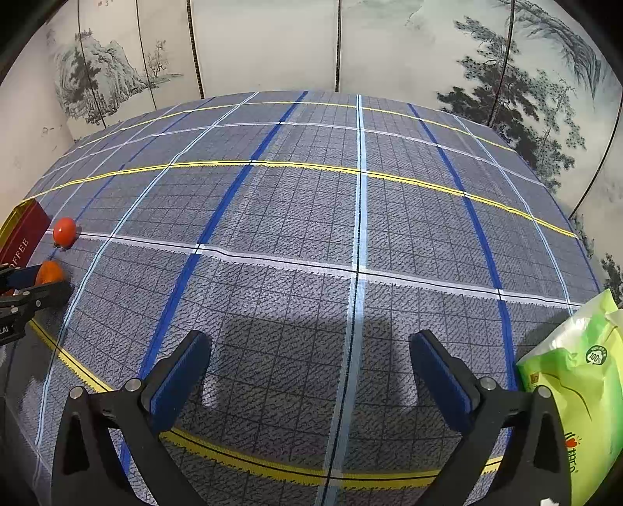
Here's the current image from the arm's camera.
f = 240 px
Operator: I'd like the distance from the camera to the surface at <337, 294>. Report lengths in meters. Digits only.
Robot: 0.127
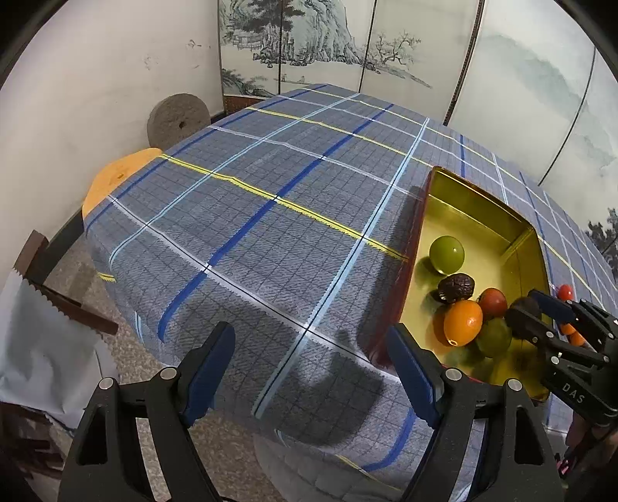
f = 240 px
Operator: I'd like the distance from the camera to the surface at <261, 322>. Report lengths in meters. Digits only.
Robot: 0.175
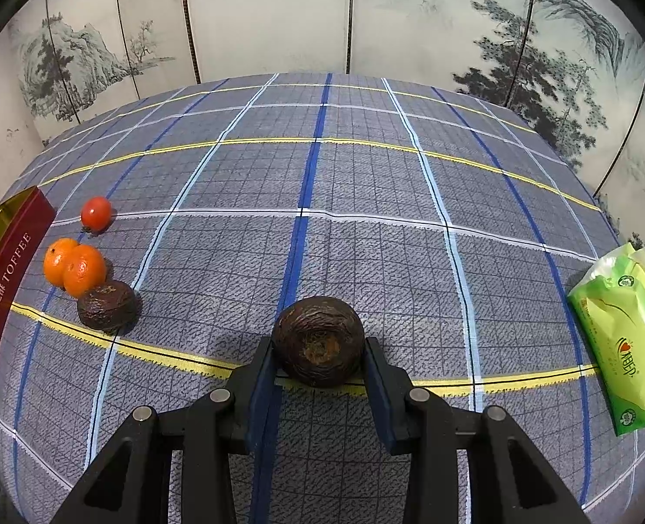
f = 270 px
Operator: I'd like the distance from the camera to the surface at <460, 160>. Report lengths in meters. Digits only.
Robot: 0.238
